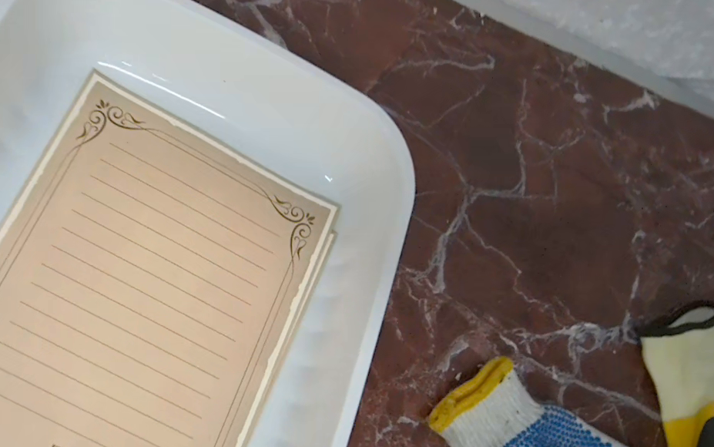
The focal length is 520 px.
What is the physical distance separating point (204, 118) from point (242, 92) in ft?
0.116

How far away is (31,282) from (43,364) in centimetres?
4.6

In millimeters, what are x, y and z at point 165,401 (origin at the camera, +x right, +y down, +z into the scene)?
(-116, 100, 293)

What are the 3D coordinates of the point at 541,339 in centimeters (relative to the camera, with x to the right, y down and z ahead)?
(13.0, 8.1, 41.6)

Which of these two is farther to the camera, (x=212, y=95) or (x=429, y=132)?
(x=429, y=132)

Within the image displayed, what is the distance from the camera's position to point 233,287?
326 millimetres

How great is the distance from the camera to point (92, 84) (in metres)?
0.318

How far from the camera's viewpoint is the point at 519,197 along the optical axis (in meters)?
0.439

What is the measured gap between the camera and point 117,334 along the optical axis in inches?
11.41

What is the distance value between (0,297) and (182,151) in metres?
0.140

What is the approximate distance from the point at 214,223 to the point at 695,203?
16.29 inches

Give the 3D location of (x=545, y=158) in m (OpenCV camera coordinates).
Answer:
(0.144, -0.047, 0.458)

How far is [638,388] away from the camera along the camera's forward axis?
1.440 feet

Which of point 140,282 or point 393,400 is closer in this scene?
point 140,282

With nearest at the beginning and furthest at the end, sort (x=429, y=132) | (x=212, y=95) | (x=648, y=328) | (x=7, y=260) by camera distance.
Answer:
(x=7, y=260), (x=212, y=95), (x=429, y=132), (x=648, y=328)

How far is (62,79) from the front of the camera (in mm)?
304

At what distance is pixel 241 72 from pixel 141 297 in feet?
0.468

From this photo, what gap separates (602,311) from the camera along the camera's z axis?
0.444 m

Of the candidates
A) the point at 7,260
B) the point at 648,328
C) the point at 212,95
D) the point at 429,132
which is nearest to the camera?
the point at 7,260

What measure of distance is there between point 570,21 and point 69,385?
501mm

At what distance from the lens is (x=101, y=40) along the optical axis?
302 mm

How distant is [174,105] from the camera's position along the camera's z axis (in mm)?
336
